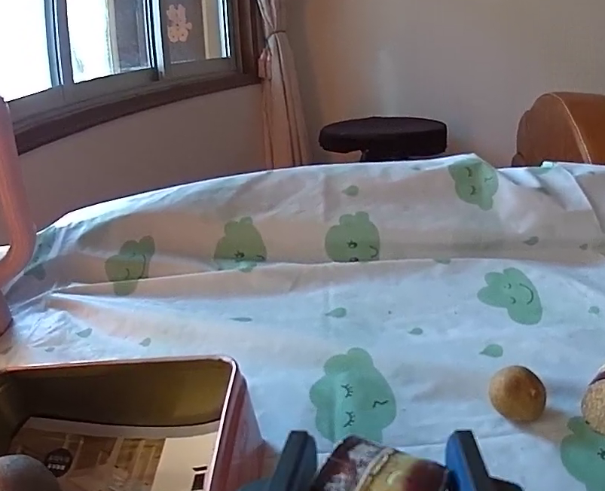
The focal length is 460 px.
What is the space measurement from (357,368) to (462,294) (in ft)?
0.362

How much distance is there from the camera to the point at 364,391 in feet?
0.749

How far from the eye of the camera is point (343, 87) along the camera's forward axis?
2.499 metres

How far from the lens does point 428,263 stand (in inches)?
13.66

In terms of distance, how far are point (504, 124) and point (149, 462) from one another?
8.148ft

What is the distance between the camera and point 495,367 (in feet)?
0.762

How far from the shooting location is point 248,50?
86.99 inches

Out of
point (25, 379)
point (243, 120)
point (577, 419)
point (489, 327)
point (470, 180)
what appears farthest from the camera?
point (243, 120)

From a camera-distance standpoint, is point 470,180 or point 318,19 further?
point 318,19

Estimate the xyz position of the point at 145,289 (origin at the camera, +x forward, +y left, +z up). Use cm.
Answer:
(35.4, 12.7, -3.1)

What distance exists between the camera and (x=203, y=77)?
6.265 feet

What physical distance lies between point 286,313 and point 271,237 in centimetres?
8.8

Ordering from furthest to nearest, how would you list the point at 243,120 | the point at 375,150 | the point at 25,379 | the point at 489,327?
the point at 243,120 > the point at 375,150 > the point at 489,327 > the point at 25,379

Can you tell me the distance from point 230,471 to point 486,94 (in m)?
2.485

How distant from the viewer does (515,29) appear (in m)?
2.049

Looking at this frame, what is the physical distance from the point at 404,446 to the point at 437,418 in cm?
2.6

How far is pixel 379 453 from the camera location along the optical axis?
0.321 ft

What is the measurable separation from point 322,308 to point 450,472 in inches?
8.63

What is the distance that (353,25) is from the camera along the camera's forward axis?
7.677 ft

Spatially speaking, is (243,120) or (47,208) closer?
(47,208)

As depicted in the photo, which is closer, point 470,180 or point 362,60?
point 470,180

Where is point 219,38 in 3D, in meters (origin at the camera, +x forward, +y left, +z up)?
(2.136, 0.443, 1.045)

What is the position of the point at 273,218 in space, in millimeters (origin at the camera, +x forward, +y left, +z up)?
(384, 24, 23)
